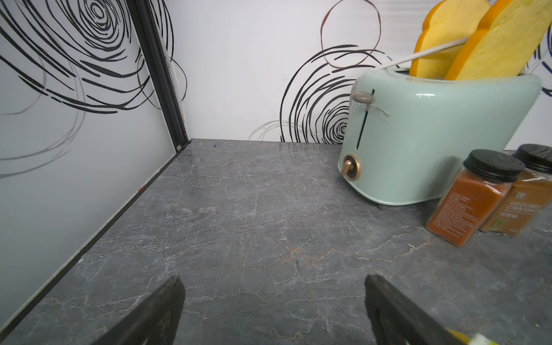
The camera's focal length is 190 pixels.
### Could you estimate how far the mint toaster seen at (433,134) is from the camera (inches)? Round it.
about 9in

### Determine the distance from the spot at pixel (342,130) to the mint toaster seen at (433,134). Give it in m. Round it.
about 0.27m

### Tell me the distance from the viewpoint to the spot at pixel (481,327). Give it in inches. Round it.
about 7in

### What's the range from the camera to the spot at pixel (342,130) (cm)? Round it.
about 48cm

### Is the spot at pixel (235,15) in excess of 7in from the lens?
yes

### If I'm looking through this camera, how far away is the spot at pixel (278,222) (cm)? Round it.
about 27cm

